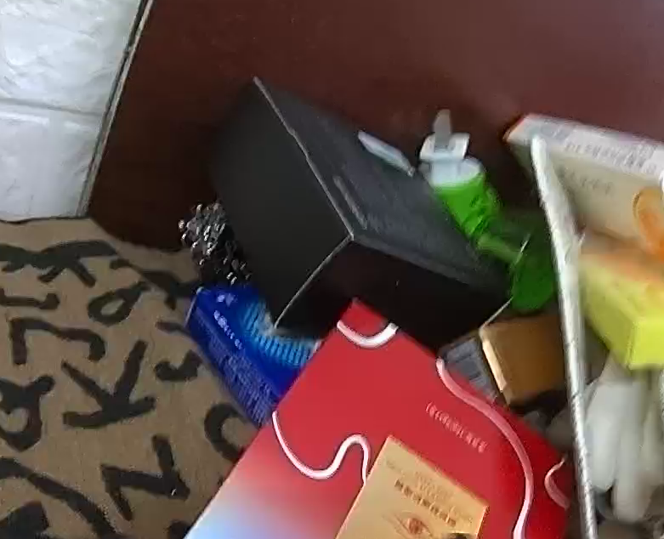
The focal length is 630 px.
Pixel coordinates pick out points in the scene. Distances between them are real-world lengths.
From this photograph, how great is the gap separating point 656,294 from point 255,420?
7.02 inches

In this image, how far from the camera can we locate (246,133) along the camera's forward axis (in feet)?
0.804

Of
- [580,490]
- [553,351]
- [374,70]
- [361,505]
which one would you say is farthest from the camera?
[374,70]

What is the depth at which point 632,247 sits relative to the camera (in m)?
0.295

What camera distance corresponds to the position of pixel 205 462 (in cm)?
17.9

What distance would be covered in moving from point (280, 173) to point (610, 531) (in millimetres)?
205

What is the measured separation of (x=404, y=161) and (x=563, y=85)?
0.376 feet

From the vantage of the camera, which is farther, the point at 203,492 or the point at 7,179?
the point at 7,179

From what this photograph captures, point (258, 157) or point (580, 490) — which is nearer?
point (580, 490)

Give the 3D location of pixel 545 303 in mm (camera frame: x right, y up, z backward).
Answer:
(97, -13, -278)

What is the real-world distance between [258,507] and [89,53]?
0.209 metres

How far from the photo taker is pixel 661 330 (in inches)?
8.91

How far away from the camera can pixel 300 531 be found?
146 millimetres

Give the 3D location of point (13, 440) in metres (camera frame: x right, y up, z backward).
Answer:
(-0.089, -0.045, -0.157)

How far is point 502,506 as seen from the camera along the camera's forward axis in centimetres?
18.0

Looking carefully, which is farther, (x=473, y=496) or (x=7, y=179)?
(x=7, y=179)

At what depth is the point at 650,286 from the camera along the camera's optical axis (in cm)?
25.8

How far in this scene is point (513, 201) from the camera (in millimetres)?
348

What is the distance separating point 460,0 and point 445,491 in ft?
0.738

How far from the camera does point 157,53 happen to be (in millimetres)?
255

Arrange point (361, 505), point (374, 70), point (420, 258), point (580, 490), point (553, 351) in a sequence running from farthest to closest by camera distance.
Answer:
point (374, 70) → point (553, 351) → point (420, 258) → point (580, 490) → point (361, 505)

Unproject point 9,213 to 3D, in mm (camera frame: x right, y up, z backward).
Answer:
(-153, 32, -278)

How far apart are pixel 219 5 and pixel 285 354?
0.495 ft
